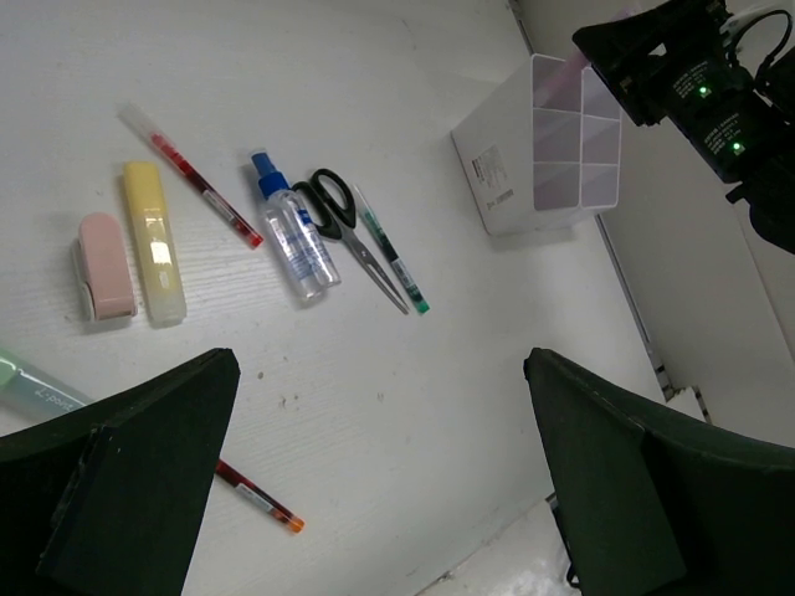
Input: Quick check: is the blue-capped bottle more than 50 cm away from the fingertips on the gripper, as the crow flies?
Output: no
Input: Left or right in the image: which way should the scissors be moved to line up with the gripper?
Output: right
